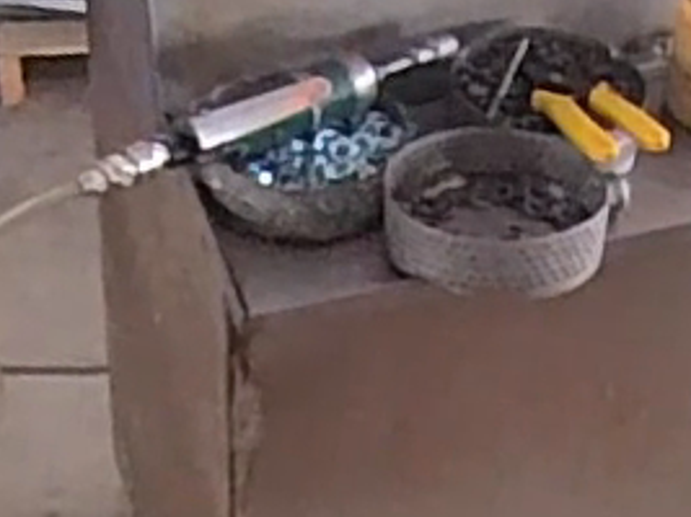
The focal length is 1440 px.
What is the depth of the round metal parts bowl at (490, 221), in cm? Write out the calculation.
Opposite edges: (382, 213), (611, 213)
Real size ≈ 14.2 cm
Size in the image = 611 - 382 = 229 px
Depth = focal length * real size / size in the image = 1440 * 14.2 / 229 = 89.3 cm
